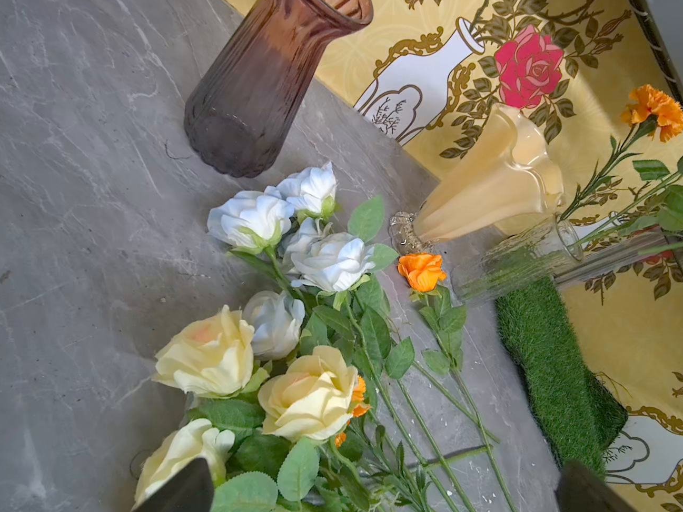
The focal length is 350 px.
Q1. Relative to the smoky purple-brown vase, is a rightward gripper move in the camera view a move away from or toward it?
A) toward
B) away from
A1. B

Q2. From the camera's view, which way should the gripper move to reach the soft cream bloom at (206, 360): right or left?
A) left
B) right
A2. A

